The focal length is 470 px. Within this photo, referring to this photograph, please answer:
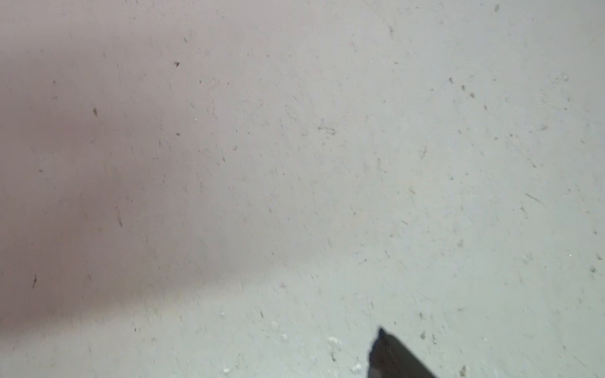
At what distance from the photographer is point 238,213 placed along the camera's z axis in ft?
0.596

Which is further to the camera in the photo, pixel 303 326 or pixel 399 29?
pixel 399 29

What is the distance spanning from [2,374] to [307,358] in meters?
0.106

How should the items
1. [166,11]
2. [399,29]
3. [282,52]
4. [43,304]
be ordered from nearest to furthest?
1. [43,304]
2. [166,11]
3. [282,52]
4. [399,29]

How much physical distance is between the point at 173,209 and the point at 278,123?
0.053 m

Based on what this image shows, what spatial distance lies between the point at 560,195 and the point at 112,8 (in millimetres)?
206

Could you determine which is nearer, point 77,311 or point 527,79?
point 77,311

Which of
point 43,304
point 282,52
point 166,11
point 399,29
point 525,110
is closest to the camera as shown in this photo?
point 43,304

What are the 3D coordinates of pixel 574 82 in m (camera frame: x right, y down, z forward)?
(0.120, -0.049, 0.253)

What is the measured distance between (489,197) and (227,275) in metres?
0.118

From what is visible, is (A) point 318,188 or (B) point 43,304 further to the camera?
(A) point 318,188

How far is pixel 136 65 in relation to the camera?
0.544ft

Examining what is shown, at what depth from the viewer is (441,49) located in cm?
22.4

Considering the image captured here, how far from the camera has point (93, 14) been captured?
0.159m

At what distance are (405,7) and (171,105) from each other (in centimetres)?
11.4

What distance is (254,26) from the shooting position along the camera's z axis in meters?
0.187

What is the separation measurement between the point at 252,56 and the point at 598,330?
17.9cm

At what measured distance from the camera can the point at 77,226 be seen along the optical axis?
156mm

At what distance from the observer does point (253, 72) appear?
18.6 centimetres

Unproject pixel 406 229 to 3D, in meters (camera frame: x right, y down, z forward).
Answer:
(0.038, 0.013, 0.211)

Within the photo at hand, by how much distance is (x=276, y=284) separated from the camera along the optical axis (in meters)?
0.187

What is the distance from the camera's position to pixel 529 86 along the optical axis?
0.793ft

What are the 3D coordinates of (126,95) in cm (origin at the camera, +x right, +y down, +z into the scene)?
(-6.5, -3.2, 16.4)
